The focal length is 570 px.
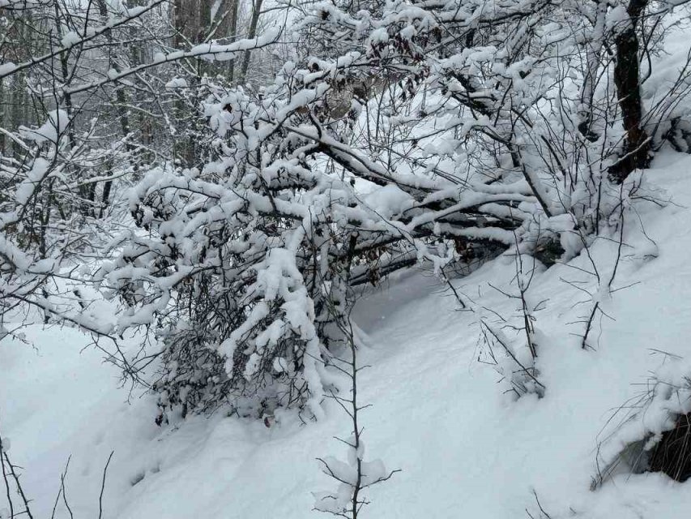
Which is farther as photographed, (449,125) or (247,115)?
(449,125)

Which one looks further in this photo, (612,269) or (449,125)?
(449,125)

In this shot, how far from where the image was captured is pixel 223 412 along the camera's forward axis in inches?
176

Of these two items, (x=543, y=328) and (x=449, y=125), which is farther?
(x=449, y=125)

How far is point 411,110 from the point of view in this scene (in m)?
6.55

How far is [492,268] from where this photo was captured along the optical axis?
479 cm

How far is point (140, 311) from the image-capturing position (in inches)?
154

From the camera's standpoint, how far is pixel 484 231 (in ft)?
15.2

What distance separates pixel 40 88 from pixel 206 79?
103 inches

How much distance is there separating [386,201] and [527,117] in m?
1.19

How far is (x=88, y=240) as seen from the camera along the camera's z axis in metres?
6.64

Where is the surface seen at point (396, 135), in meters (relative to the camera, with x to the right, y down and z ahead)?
(0.53, -1.30, 6.06)

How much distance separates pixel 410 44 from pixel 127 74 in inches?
78.4

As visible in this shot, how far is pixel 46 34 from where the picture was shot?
2766 mm

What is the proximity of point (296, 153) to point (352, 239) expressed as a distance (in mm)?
783

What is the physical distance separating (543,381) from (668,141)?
120 inches

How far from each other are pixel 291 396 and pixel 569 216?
2287 millimetres

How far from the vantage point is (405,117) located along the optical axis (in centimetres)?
512

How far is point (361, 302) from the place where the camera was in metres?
5.33

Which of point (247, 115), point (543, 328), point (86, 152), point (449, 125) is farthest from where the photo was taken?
point (86, 152)

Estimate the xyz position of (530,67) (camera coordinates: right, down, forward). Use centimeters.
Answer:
(134, -139, 424)

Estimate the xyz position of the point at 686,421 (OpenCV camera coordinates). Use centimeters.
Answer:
(127, 60, 221)

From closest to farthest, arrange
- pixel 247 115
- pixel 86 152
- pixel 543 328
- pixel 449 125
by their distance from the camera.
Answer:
pixel 543 328, pixel 247 115, pixel 449 125, pixel 86 152
